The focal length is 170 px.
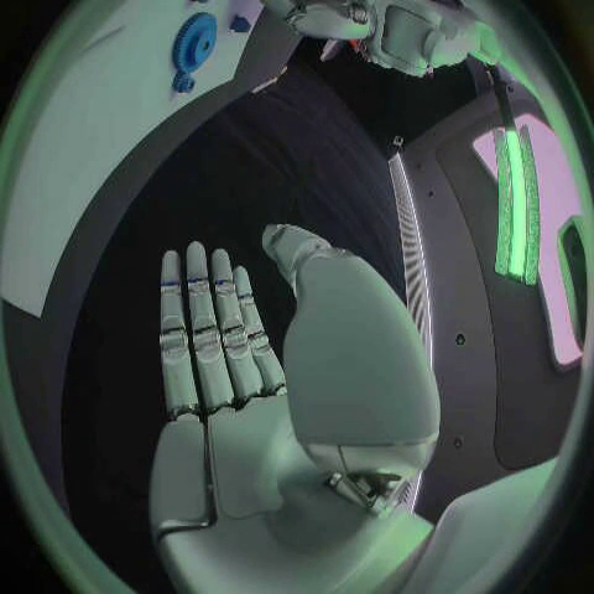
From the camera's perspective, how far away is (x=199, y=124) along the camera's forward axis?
8.71 inches
